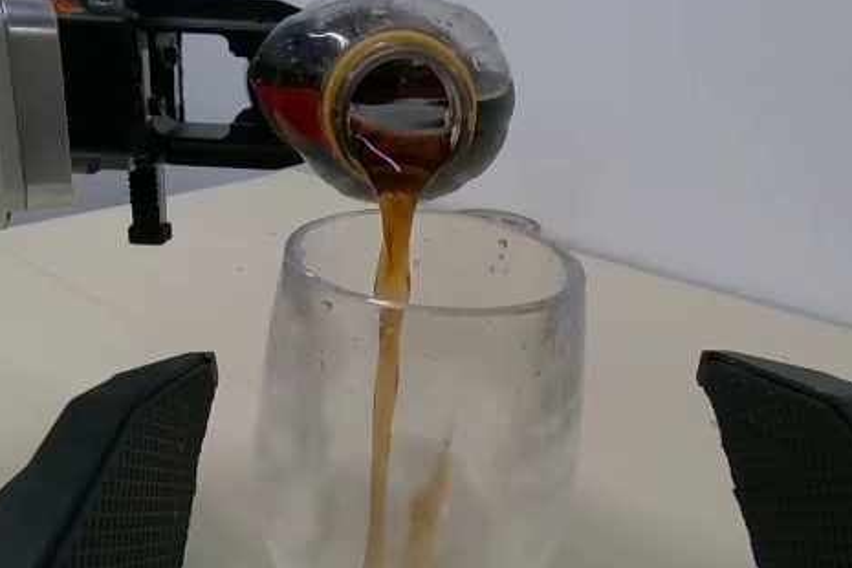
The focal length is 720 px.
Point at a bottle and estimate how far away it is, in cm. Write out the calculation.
Position in the image: (371, 123)
Opposite edges: (290, 144), (498, 40)
Span in pixels = √((498 - 290)² + (144 - 40)²) = 233 px
Physical span ≈ 4.9 cm
Distance from the camera = focal length × physical span / span in pixels = 720 × 4.9 / 233 = 15.1 cm
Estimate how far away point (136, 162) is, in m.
0.190
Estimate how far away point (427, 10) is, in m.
0.145
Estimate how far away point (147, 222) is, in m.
0.211
